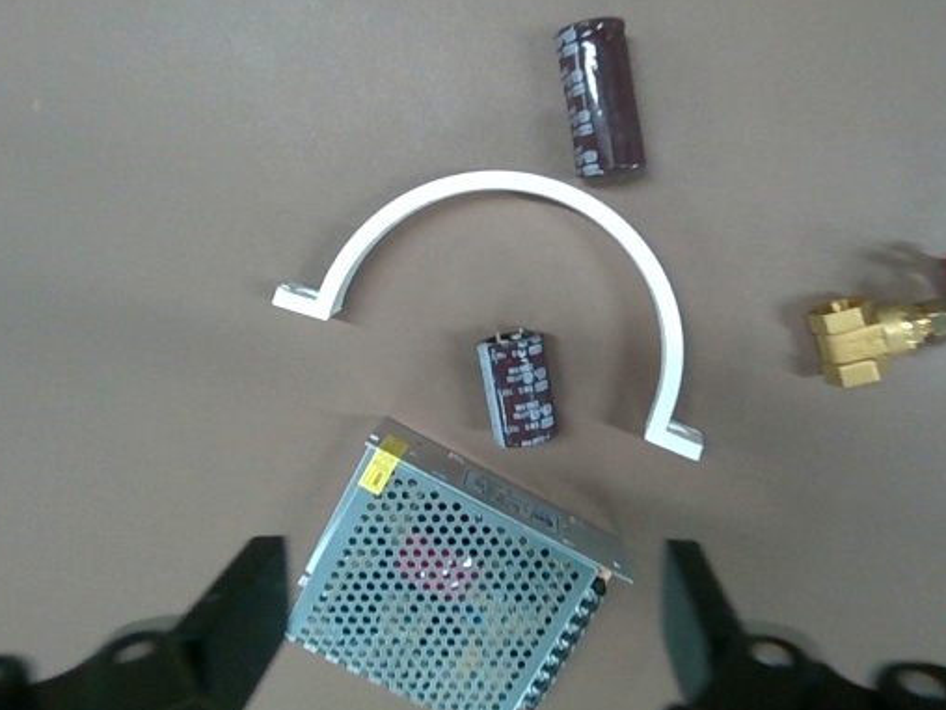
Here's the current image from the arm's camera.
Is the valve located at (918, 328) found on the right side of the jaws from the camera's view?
Yes.
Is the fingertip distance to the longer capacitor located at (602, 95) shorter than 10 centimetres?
No.
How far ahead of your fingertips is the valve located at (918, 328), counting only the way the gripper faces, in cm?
14.0 centimetres.
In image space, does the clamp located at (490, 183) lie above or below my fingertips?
Above.
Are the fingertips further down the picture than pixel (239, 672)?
No.
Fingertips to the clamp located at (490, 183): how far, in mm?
182 millimetres.
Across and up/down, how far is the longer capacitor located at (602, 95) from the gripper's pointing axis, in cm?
4.3 centimetres to the right, then 13.8 centimetres up.
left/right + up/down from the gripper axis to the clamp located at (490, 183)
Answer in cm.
0.2 centimetres to the left, then 10.4 centimetres up.
